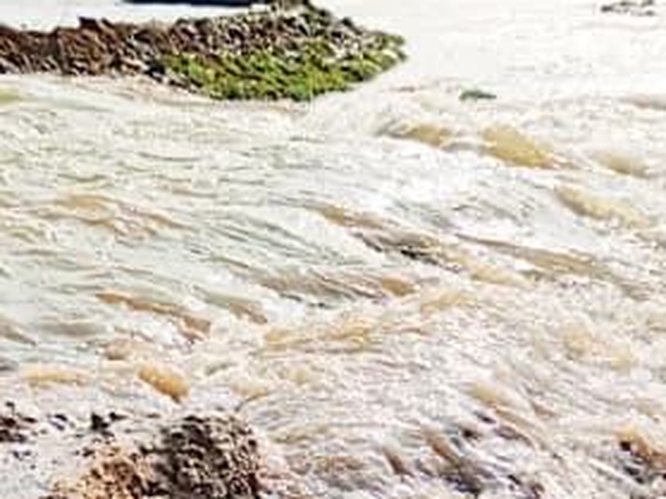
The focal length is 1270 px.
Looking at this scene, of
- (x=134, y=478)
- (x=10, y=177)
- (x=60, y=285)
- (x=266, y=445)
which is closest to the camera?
(x=134, y=478)

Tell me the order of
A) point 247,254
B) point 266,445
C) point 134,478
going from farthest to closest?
point 247,254 → point 266,445 → point 134,478

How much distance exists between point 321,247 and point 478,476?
3.69 m

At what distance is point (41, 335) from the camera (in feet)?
19.9

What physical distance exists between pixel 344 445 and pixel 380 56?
22382 millimetres

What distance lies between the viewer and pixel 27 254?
299 inches

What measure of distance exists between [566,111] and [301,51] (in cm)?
687

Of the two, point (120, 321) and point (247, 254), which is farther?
point (247, 254)

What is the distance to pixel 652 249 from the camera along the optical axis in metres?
10.6

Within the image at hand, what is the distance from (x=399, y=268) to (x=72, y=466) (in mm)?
4479

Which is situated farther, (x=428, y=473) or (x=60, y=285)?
(x=60, y=285)

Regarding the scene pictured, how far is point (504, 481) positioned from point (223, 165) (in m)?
6.94

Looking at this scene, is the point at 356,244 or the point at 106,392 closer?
the point at 106,392

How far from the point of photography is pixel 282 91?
64.8 feet

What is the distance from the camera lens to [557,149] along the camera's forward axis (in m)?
14.4

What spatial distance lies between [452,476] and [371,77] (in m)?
19.0

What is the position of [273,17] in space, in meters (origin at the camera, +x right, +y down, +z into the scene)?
(-1.26, -4.80, 26.52)

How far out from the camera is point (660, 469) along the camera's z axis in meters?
6.08

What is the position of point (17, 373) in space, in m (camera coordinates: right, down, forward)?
(-1.37, 0.54, 5.39)

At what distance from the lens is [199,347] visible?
6.27 m

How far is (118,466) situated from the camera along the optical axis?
401 cm

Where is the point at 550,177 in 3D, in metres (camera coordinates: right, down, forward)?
(2.07, -0.69, 12.65)

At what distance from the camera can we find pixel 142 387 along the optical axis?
17.7ft
